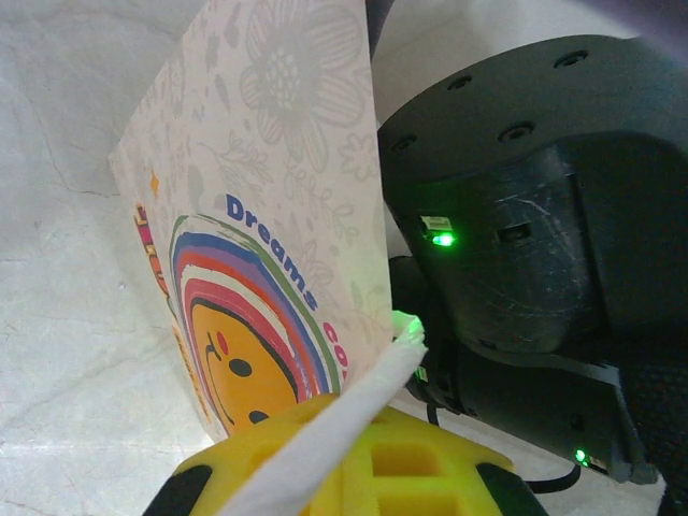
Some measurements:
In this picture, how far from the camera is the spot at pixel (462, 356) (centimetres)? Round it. about 15 cm
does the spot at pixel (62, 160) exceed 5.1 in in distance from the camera yes
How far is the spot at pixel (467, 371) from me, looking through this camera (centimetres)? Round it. about 14 cm
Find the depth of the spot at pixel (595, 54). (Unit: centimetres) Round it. about 9 cm
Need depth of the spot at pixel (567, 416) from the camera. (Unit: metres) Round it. about 0.12 m
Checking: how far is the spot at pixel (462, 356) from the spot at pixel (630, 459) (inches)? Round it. about 2 in
